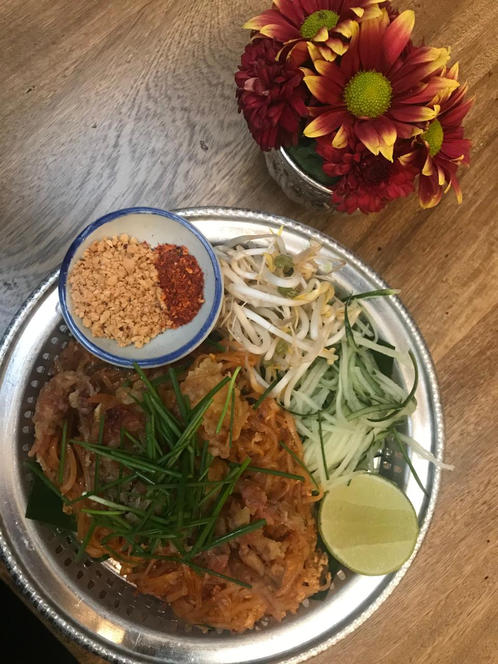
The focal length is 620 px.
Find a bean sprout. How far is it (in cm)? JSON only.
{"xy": [281, 308], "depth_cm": 32.0}
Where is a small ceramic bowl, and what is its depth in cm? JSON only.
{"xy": [153, 235], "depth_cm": 31.5}
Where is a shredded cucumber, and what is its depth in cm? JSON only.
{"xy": [351, 409], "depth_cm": 32.5}
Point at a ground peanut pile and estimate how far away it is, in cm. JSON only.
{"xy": [120, 291], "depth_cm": 30.5}
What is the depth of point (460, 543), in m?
0.359
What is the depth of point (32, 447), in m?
0.302
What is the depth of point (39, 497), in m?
0.300
